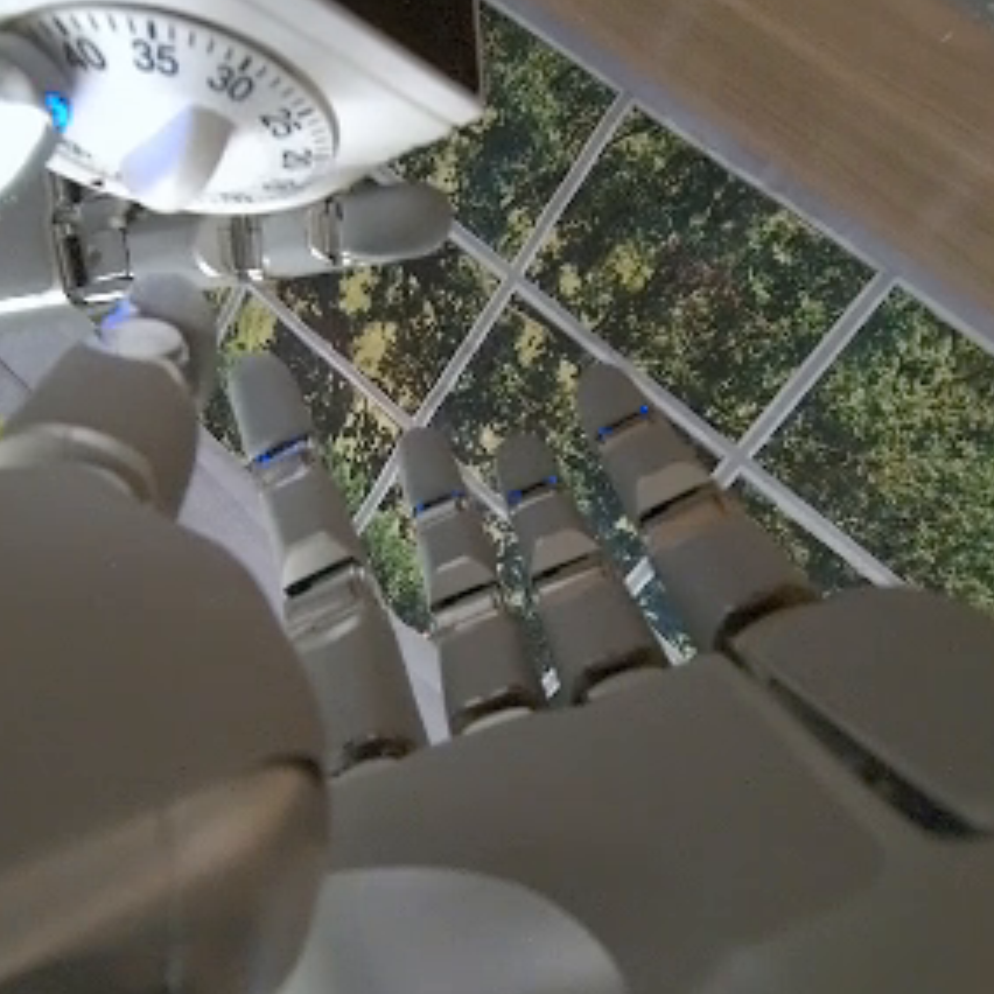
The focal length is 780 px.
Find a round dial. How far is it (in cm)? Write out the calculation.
Location: (201, 131)
Edges: (64, 108), (327, 108)
Apparent size = 327 - 64 = 263 px
True size ≈ 4.6 cm
Depth = focal length · true size / apparent size = 780 · 4.6 / 263 = 13.6 cm
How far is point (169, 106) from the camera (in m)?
0.137
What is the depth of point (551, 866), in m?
0.061
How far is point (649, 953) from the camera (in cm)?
5.5
